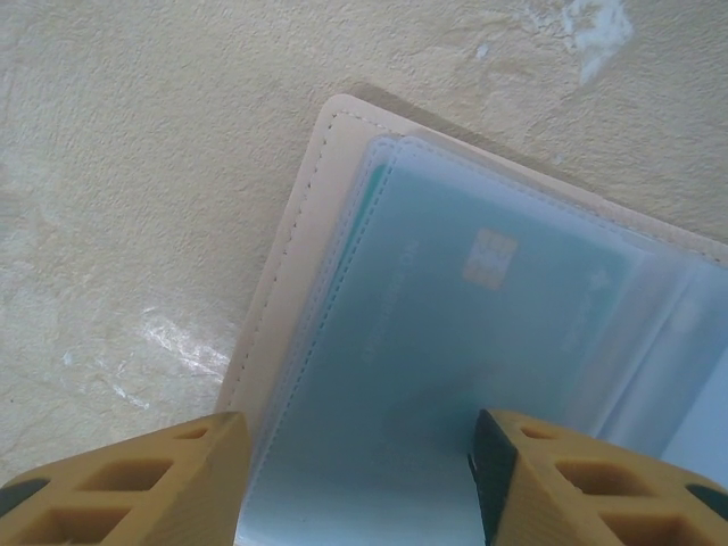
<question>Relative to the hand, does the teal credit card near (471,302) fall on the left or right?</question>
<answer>Right</answer>
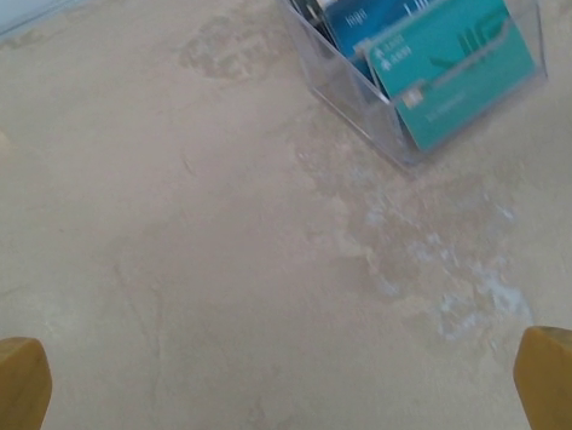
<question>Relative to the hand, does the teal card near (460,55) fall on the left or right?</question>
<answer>Right</answer>
